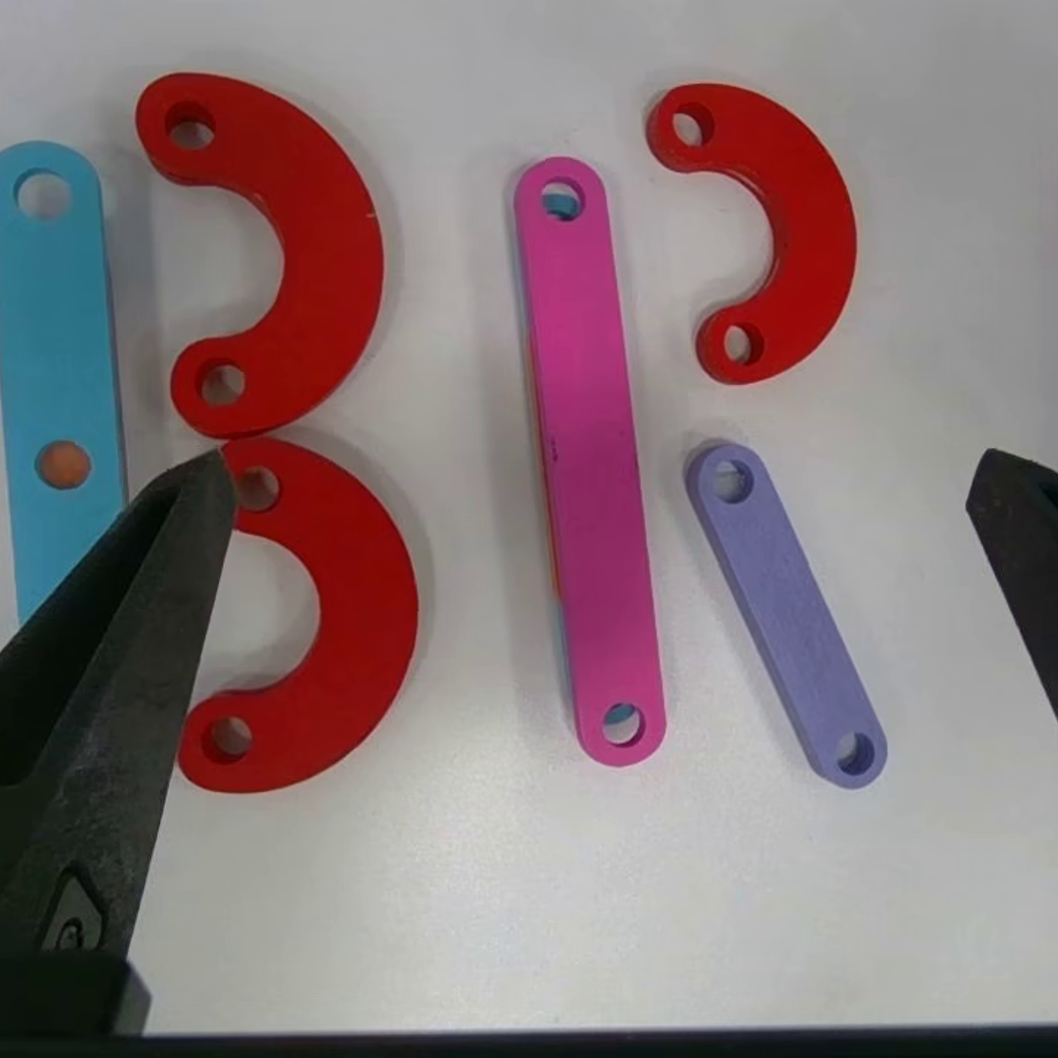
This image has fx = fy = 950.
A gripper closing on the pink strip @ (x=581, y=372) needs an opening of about two centimetres.
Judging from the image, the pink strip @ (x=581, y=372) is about thirteen centimetres long.
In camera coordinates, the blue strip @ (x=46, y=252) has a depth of eighteen centimetres.
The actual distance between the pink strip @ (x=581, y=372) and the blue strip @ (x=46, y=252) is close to eleven centimetres.
